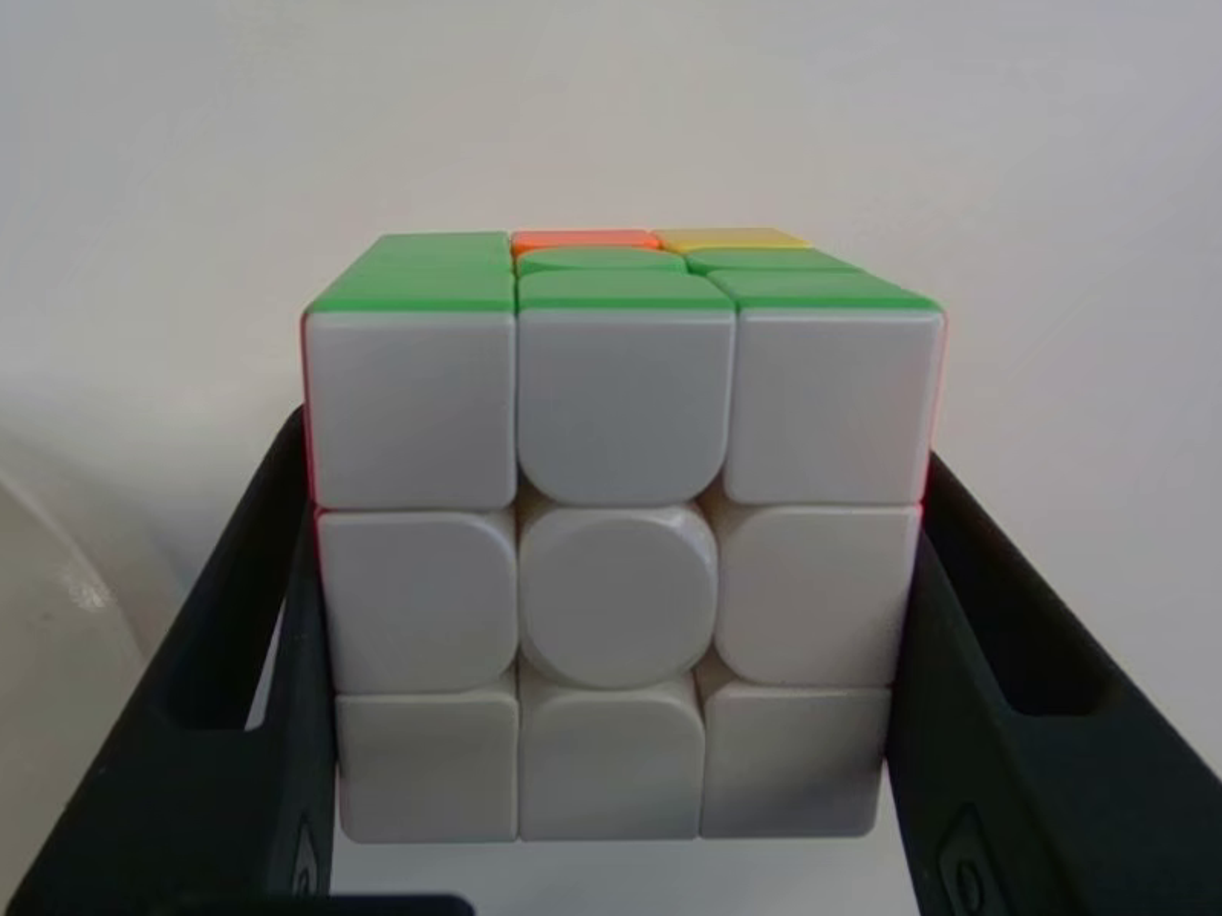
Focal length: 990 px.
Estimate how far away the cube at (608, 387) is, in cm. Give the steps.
True size ≈ 2.0 cm
Opposite edges: (516, 386), (729, 390)
Size in pixels = √((729 - 516)² + (390 - 386)²) = 213 px
Distance from the camera = focal length × true size / size in pixels = 990 × 2.0 / 213 = 9.3 cm
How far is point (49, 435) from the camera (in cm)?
19.0
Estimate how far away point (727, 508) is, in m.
0.100
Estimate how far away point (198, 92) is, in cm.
19.5
